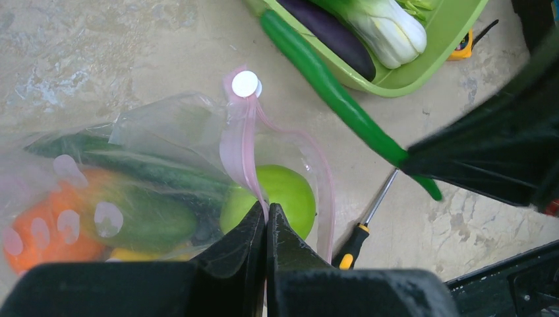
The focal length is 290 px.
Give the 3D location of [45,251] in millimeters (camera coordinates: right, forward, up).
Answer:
(-207, 244, -79)

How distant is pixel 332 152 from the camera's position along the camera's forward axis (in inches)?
14.62

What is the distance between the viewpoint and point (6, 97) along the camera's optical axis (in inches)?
11.15

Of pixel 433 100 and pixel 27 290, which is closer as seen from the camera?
pixel 27 290

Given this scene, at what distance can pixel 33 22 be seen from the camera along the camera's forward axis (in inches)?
11.25

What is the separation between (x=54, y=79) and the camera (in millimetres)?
292

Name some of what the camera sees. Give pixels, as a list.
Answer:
- pink zipper (240,152)

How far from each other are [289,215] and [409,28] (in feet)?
0.858

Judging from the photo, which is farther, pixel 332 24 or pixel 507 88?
pixel 332 24

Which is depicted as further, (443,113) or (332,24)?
(443,113)

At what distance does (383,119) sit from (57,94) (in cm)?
38.4

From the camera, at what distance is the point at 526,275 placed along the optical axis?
449 mm

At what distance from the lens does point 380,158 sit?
38.8cm

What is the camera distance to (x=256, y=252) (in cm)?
8.2

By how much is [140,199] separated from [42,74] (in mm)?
171

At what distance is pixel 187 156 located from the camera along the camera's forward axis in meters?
0.299

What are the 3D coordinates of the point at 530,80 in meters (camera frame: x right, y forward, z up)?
(0.134, 0.152, 0.043)

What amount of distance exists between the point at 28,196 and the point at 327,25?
0.353m
